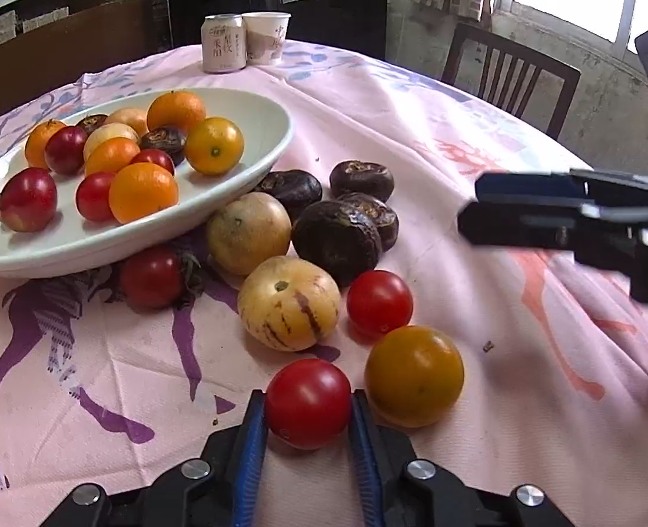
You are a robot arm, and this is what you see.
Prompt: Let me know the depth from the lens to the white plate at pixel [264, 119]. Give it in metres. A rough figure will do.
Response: approximately 0.25 metres

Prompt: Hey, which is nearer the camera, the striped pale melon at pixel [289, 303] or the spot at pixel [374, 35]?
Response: the striped pale melon at pixel [289, 303]

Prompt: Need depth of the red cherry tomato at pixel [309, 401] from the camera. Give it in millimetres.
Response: approximately 103 millimetres

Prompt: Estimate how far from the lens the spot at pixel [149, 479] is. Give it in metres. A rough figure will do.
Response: approximately 0.10 metres

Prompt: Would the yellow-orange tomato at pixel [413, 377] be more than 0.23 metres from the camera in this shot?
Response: no

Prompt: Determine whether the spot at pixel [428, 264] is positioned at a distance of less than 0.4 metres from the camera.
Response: yes

